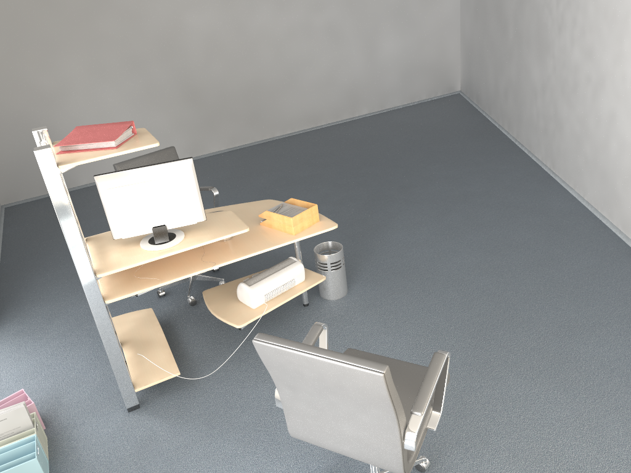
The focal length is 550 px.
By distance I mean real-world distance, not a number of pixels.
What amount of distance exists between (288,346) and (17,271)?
4.13m

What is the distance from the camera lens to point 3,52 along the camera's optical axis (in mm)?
6085

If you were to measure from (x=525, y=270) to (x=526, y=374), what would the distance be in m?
1.14

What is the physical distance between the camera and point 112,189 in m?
2.87

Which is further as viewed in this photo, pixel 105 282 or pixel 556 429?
pixel 105 282

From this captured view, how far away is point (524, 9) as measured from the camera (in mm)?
5827

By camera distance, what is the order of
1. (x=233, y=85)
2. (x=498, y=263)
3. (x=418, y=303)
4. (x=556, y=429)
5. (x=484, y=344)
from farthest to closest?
(x=233, y=85) → (x=498, y=263) → (x=418, y=303) → (x=484, y=344) → (x=556, y=429)

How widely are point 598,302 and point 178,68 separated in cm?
559

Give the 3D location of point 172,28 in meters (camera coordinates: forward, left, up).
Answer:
(6.77, 1.78, 2.59)

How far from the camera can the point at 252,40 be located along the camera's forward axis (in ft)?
23.8

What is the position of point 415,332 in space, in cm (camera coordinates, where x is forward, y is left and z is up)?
(347, -63, -61)

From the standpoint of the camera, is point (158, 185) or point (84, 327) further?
point (84, 327)

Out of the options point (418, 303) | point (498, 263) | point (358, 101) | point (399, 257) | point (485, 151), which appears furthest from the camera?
point (358, 101)

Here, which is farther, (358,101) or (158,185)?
(358,101)

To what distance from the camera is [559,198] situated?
16.4ft

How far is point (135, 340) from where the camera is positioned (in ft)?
11.6

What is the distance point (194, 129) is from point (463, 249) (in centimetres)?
438

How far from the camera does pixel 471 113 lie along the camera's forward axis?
7855 millimetres

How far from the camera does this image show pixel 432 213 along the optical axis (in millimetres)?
5026

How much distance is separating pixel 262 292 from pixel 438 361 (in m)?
1.58

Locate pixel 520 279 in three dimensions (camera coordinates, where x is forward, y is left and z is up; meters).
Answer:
(3.87, -1.45, -0.31)

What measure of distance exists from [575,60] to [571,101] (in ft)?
1.19

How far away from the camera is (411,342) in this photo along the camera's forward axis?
3.39 meters
